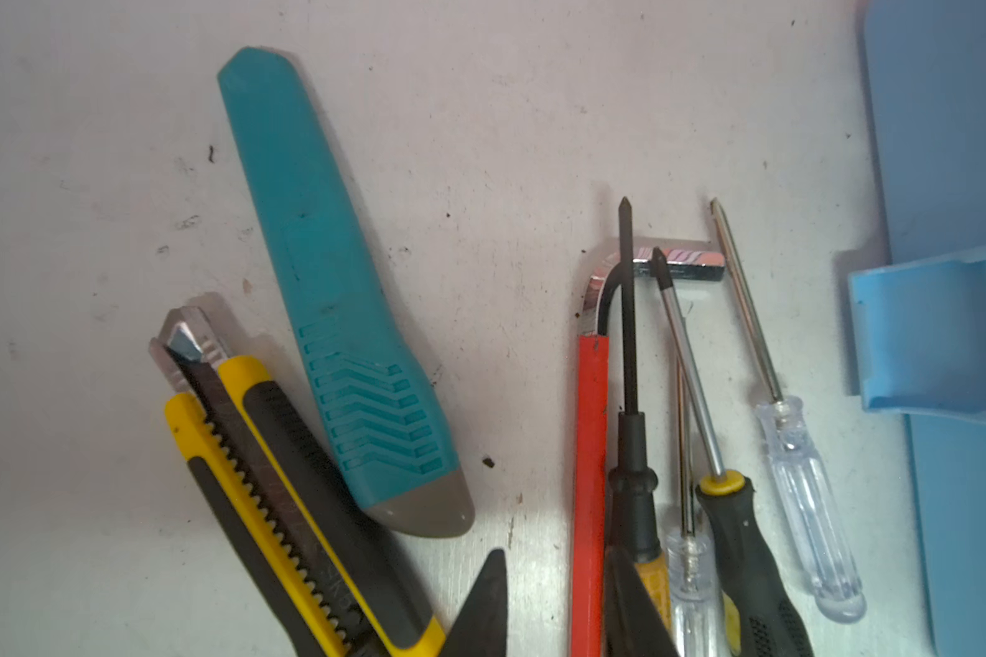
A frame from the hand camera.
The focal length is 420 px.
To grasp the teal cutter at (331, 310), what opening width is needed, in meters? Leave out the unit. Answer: 0.029
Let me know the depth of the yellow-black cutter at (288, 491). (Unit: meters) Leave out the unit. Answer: 0.132
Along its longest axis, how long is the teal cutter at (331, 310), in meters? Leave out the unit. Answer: 0.157
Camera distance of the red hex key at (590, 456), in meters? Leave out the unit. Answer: 0.138
